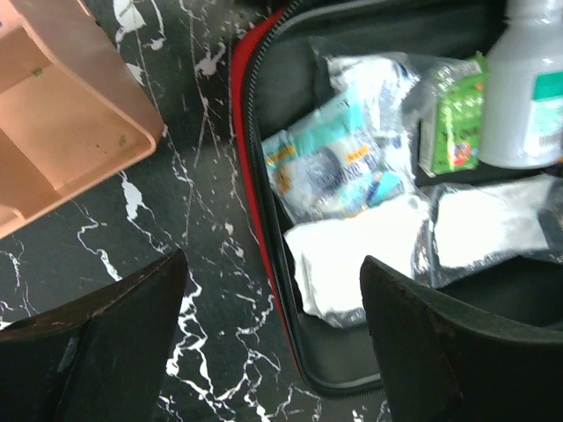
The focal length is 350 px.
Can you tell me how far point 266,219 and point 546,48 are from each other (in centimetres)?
17.5

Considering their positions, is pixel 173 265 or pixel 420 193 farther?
pixel 420 193

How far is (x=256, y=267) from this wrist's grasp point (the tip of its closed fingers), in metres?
0.124

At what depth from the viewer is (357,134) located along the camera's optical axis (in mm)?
185

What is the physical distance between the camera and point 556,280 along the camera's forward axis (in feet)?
0.859

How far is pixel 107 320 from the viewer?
80mm

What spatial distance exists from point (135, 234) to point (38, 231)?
2.46 inches

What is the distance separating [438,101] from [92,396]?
21.5 cm

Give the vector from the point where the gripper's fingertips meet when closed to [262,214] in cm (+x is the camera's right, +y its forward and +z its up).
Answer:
(-0.4, 0.7, 1.9)

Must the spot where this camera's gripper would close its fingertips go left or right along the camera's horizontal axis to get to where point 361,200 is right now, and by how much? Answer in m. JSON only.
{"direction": "right", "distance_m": 0.051}

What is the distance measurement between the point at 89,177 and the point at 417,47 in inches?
8.27

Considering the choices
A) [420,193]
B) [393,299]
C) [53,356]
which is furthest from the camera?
[420,193]

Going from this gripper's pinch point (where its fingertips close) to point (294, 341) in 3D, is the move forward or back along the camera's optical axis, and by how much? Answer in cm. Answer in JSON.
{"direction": "forward", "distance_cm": 4.4}

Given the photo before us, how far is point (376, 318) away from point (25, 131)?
21.4cm

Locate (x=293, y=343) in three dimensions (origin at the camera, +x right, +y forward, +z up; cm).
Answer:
(1.0, 19.3, -7.3)

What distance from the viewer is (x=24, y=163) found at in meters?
0.200

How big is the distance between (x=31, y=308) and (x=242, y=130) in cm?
22.8

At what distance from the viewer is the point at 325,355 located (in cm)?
23.6

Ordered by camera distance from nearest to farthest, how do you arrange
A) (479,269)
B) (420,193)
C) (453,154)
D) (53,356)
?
(53,356) → (453,154) → (420,193) → (479,269)

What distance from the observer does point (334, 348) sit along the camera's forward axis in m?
0.243

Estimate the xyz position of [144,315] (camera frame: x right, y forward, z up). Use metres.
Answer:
(-0.039, 0.102, -0.030)

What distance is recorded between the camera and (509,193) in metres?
0.258

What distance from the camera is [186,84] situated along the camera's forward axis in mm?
204

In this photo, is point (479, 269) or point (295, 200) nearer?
point (295, 200)

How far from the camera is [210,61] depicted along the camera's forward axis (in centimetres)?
20.0

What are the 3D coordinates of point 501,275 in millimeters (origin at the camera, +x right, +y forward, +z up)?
(185, 278, -51)

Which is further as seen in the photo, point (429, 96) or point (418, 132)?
point (418, 132)
